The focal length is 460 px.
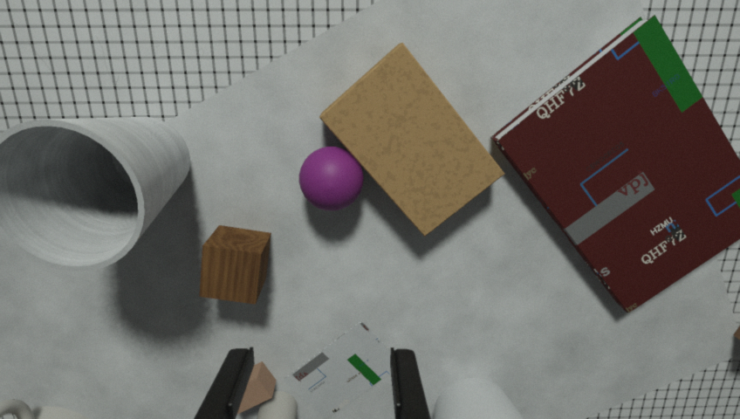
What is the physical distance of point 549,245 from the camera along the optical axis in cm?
34.8

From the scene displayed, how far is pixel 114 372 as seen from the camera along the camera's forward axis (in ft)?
1.224

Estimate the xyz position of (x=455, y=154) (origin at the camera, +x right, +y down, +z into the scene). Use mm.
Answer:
(55, -36, 294)

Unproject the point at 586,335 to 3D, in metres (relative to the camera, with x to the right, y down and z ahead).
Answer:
(0.178, 0.104, 0.375)

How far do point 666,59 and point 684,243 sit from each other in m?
0.133

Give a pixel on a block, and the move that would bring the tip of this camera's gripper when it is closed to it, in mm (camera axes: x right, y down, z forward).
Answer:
[258, 388], offset (-74, 99, 228)

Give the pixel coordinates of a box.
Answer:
(411,140)

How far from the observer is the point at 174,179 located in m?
0.278

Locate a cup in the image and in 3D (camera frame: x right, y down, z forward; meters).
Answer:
(85,186), at (-0.177, -0.014, 0.285)

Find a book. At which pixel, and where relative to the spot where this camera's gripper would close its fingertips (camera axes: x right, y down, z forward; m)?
(630, 165), offset (0.192, -0.071, 0.184)

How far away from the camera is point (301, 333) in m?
0.366

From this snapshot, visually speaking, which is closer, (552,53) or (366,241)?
(552,53)

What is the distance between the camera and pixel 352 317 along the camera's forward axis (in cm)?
36.3

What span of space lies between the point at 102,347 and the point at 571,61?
0.411 metres

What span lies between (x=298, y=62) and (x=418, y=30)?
8.1cm

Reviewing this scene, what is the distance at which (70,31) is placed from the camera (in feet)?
0.953

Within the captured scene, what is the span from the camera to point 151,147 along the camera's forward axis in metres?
0.254

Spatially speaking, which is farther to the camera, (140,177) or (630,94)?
(630,94)

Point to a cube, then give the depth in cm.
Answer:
(235, 264), 30.4 cm

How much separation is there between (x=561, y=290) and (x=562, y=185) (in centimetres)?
9.4

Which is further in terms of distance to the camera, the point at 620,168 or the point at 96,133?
the point at 620,168

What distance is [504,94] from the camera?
0.310 meters

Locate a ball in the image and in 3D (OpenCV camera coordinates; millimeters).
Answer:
[331,178], at (-24, -19, 282)
